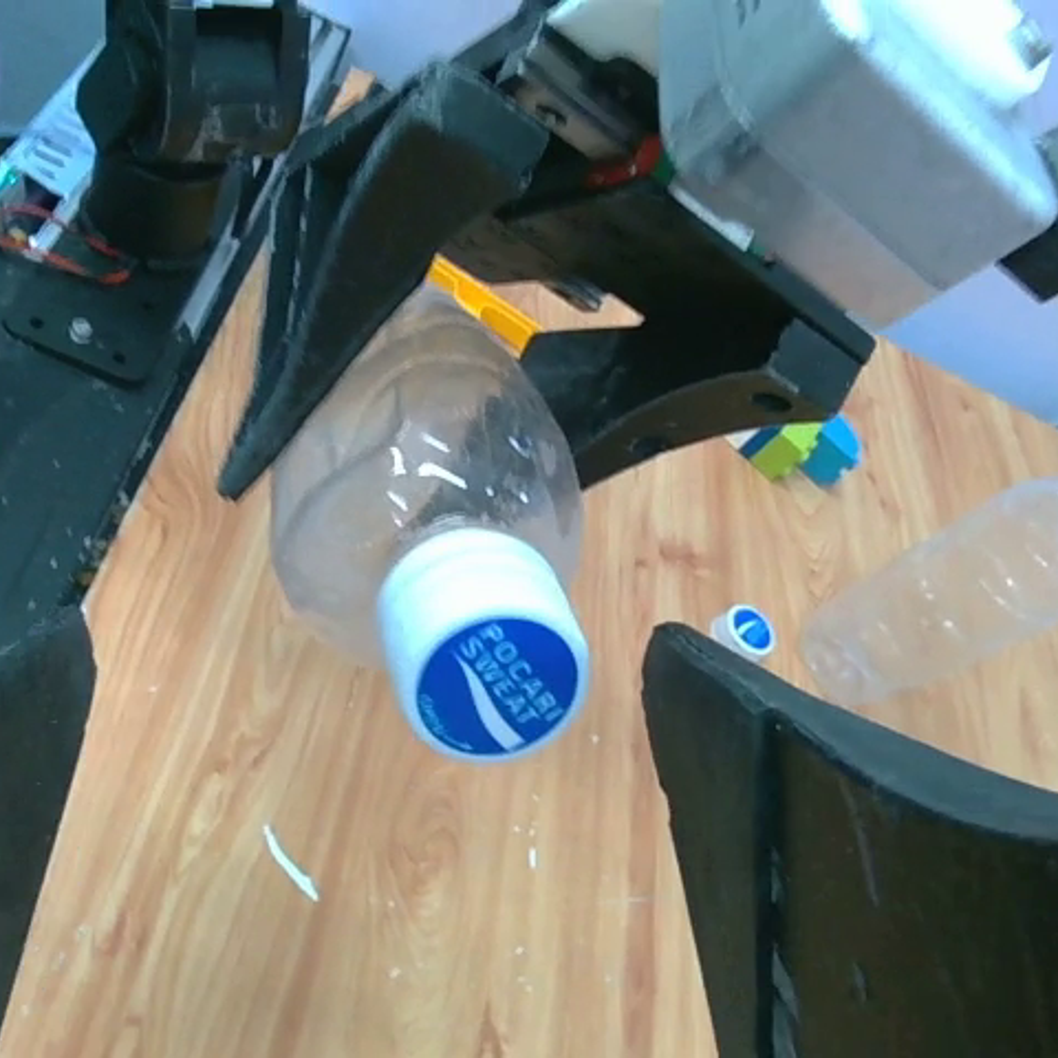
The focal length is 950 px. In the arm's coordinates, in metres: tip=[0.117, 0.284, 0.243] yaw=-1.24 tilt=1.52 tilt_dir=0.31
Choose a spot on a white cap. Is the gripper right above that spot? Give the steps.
White cap: at (479, 629)
Going straight down, the gripper lands at: (364, 638)
Offset right in the image: about 0.009 m
Offset up in the image: about -0.006 m
Image right, in the arm's axes = (cos(yaw), sin(yaw)) = (cos(-1.24), sin(-1.24)) = (0.325, -0.946)
Image up, in the arm's axes = (-sin(yaw), cos(yaw)) = (0.946, 0.325)
Move = offset right * image right + offset up * image up = 0.009 * (0.325, -0.946) + (-0.006) * (0.946, 0.325) = (-0.003, -0.010) m
Target = tip + move = (0.117, 0.284) + (-0.003, -0.010) = (0.114, 0.274) m
Distance to move = sqrt((-0.003)^2 + (-0.010)^2) = 0.010 m
Lined up (within 0.02 m)? 0.010 < 0.02, so yes
